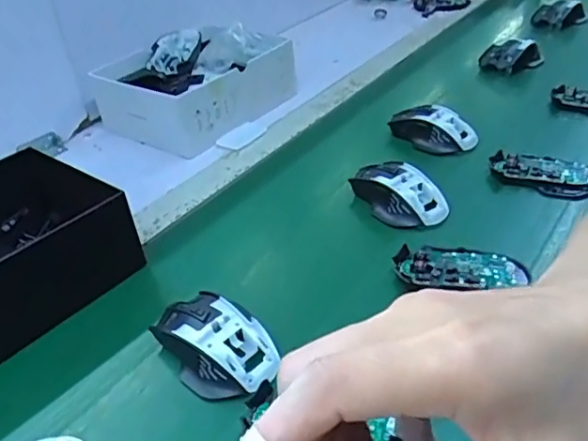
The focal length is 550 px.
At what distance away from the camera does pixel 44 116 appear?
0.850 m

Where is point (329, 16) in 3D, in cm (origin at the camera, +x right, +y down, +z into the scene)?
(7.2, -41.6, 113.0)

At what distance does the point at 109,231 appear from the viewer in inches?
20.48

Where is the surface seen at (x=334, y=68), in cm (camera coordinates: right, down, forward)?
(7.4, -27.7, 101.1)

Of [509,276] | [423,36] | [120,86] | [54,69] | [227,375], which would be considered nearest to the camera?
[227,375]

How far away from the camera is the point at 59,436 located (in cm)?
39.6

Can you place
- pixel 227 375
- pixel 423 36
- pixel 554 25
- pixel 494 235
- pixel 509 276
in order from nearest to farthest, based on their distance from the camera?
pixel 227 375 → pixel 509 276 → pixel 494 235 → pixel 554 25 → pixel 423 36

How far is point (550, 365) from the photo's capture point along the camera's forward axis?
0.155 meters

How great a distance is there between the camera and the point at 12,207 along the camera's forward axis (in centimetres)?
62.1

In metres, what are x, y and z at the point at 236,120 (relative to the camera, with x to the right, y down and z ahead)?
(-0.082, -0.141, 0.784)

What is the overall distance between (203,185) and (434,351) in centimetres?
54.2

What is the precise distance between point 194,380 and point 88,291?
0.165m

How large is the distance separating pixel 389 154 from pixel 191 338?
389 millimetres

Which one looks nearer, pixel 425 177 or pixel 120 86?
pixel 425 177

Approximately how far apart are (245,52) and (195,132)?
184mm

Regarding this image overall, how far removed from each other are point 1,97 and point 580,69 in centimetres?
91.8

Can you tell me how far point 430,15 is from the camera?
1143 millimetres

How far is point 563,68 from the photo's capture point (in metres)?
0.890

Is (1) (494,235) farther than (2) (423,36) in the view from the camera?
No

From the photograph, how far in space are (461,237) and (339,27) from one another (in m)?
0.684

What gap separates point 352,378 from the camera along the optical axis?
147 millimetres

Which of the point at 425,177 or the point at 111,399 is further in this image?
the point at 425,177

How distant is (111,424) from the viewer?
0.408 meters
